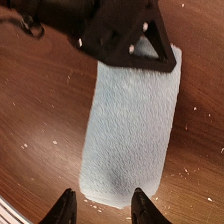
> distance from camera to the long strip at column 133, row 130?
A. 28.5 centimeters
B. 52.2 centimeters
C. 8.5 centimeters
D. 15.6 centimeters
D.
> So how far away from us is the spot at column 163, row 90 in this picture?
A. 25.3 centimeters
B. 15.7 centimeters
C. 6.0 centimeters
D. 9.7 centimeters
B.
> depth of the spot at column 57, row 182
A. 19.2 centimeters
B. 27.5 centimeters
A.
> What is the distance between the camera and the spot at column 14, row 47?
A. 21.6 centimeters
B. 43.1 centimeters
A.
